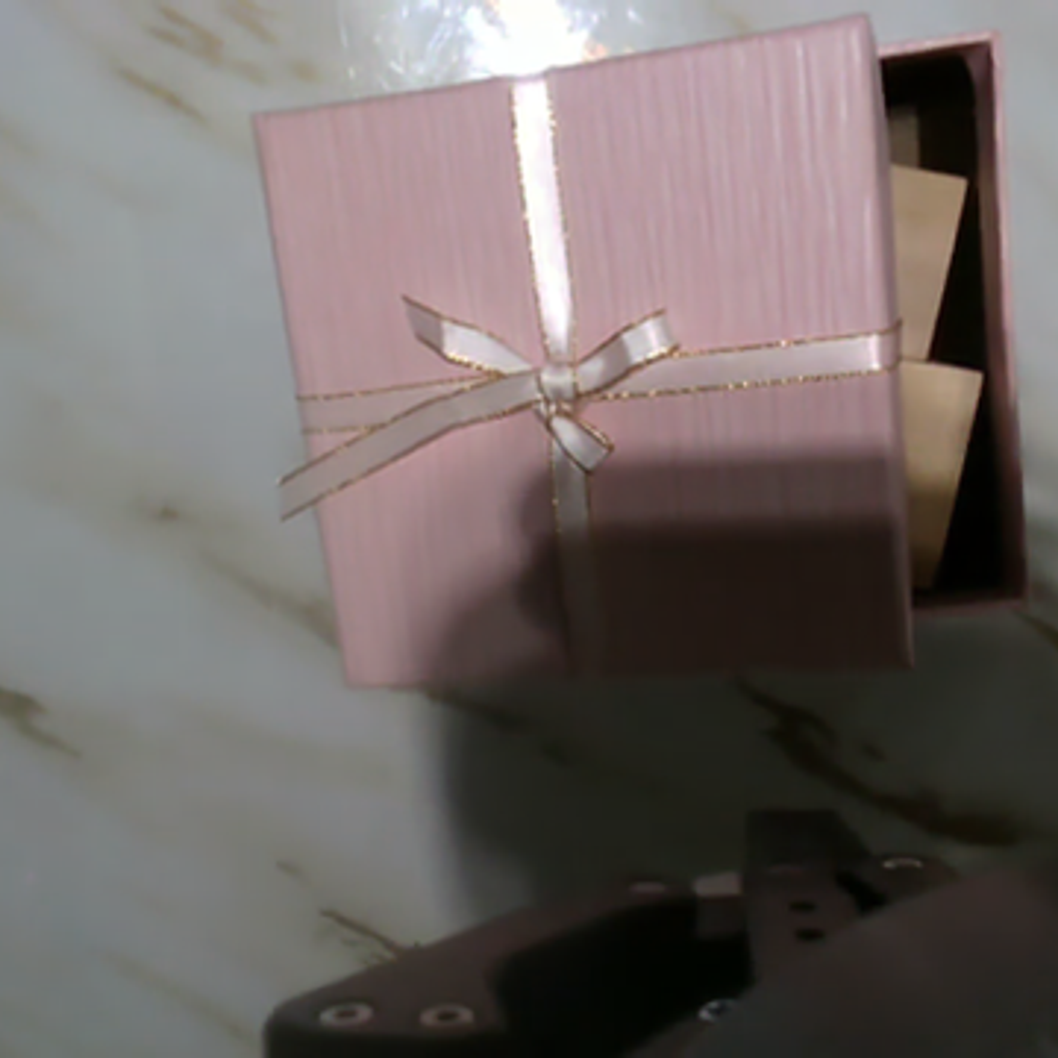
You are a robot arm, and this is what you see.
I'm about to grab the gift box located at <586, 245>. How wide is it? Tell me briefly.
The gift box located at <586, 245>: about 14.9 cm.
